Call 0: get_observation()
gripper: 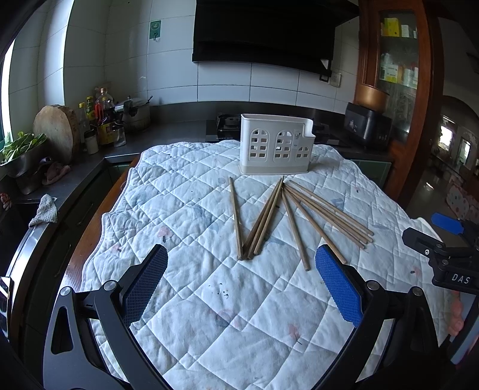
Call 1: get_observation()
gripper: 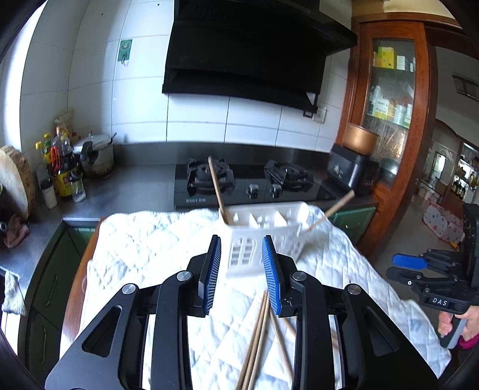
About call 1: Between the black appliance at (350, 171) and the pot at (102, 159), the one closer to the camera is the pot.
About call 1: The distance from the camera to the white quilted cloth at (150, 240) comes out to 0.42 metres.
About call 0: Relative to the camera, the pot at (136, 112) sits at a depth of 0.79 metres.
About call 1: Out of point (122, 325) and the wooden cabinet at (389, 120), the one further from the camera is the wooden cabinet at (389, 120).
